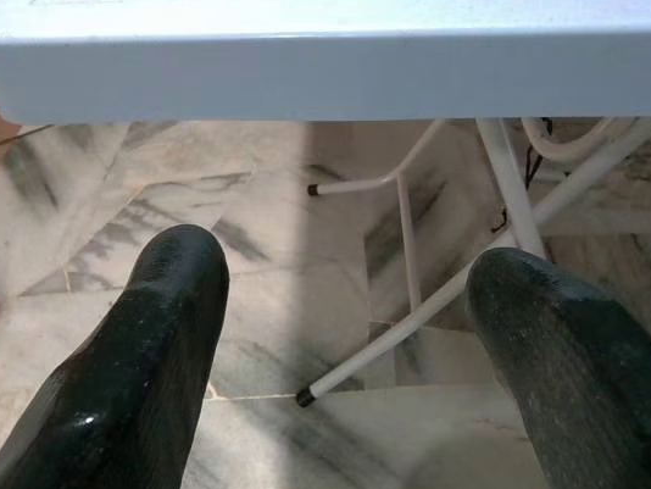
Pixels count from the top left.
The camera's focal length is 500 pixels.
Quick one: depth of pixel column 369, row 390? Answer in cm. Approximately 83.9 cm
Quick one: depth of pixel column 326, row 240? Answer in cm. Approximately 101.7 cm
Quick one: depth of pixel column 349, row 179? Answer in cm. Approximately 112.2 cm
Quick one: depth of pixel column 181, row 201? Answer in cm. Approximately 110.2 cm
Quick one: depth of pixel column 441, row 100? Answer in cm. Approximately 20.4 cm
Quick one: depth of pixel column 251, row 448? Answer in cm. Approximately 79.4 cm
